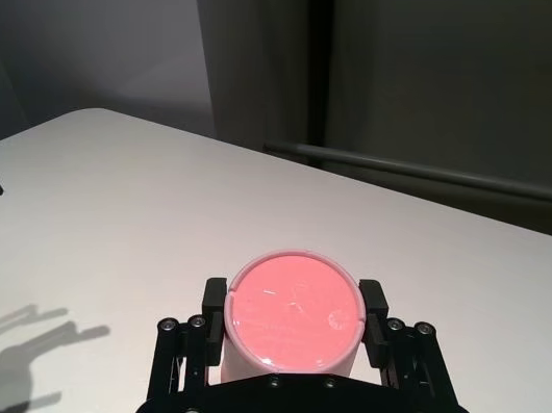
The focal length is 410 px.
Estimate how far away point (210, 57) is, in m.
0.597
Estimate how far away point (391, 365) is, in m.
0.141
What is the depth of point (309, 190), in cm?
46.7
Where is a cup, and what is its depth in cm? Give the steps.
Position in the image: (293, 323)
Endpoints: (224, 318), (364, 311)
Apparent span = √((364 − 224)² + (318 − 311)²) = 140 px
Real span ≈ 5.3 cm
Depth = focal length × real span / apparent span = 410 × 5.3 / 140 = 15.5 cm
